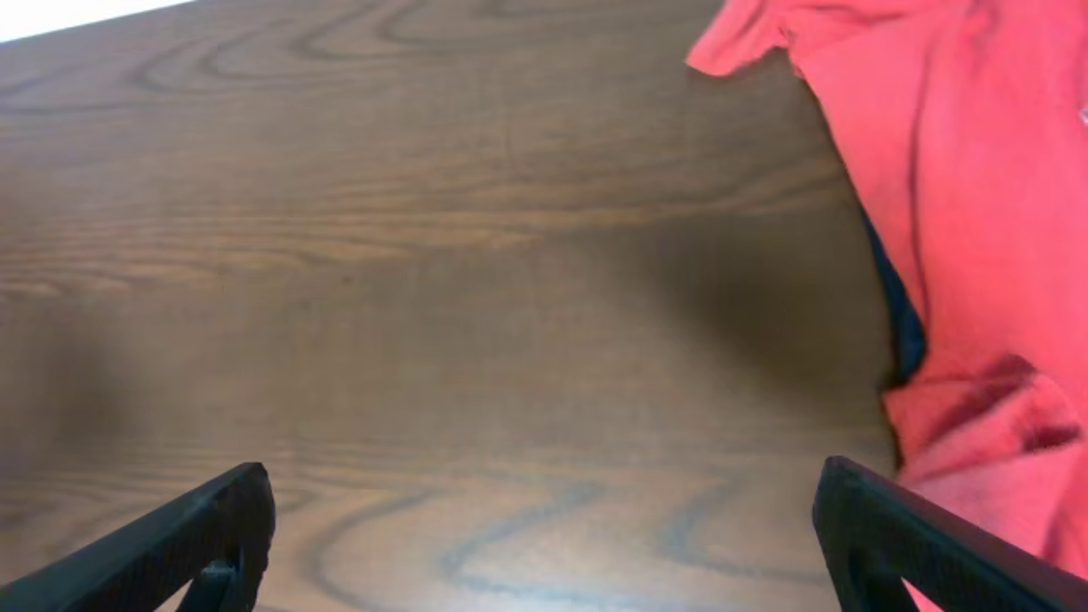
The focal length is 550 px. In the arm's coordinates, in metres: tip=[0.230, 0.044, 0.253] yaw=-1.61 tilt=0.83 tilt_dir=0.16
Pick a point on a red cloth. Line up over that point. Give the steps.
Red cloth: at (946, 79)
Going straight down, the gripper lands at: (633, 520)
Error right in the image ≈ 0.215 m
Error up in the image ≈ 0.260 m
Image right, in the arm's axes = (cos(yaw), sin(yaw)) = (cos(-1.61), sin(-1.61)) = (-0.039, -0.999)
Image up, in the arm's axes = (-sin(yaw), cos(yaw)) = (0.999, -0.039)
Move = error right * image right + error up * image up = 0.215 * (-0.039, -0.999) + 0.260 * (0.999, -0.039) = (0.251, -0.225) m
New position = tip + move = (0.230, 0.044) + (0.251, -0.225) = (0.481, -0.181) m
Length of the move = sqrt(0.251^2 + (-0.225)^2) = 0.337 m
Lined up before moving (within 0.02 m)? 0.337 >= 0.02, so no
